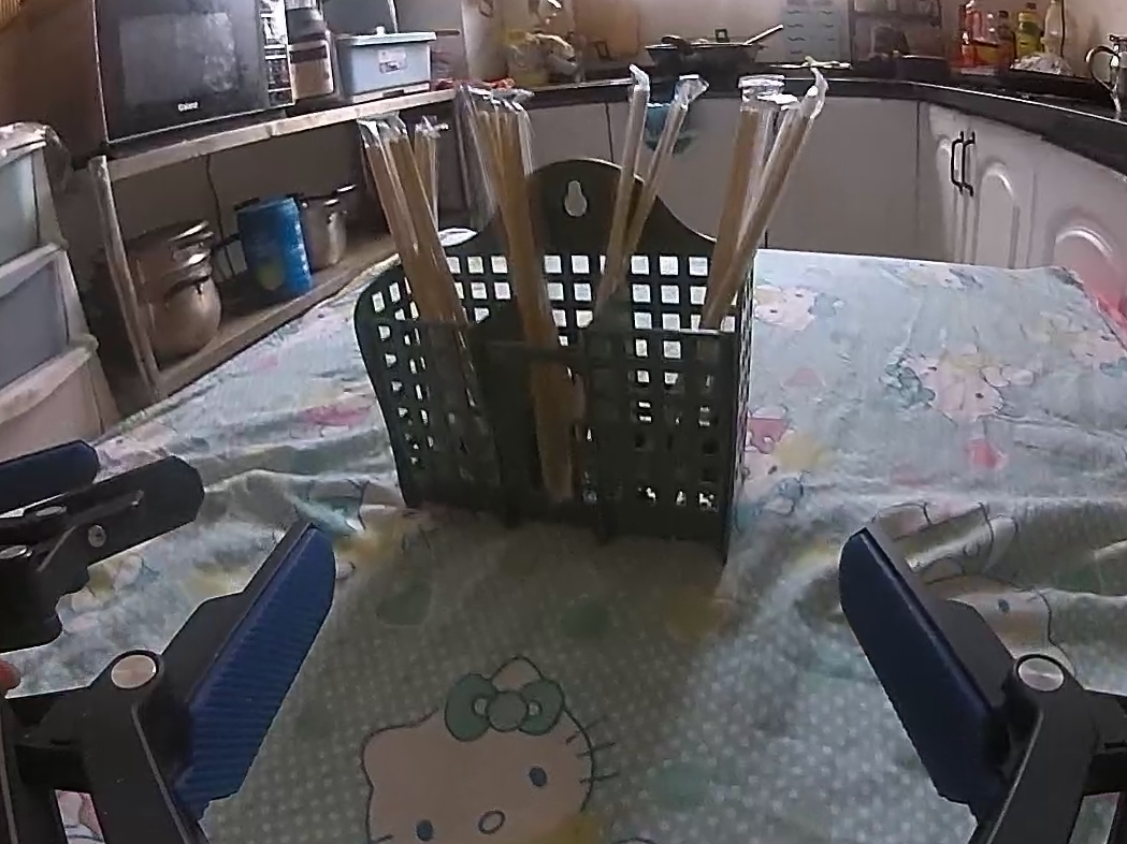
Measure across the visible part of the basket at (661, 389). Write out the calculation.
Physical size ≈ 17.7 cm
Edge pixels: (528, 518), (584, 160)
Size in pixels = √((584 - 528)² + (518 - 160)²) = 362 px
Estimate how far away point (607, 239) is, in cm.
32.0
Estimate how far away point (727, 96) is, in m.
1.58
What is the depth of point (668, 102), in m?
1.55
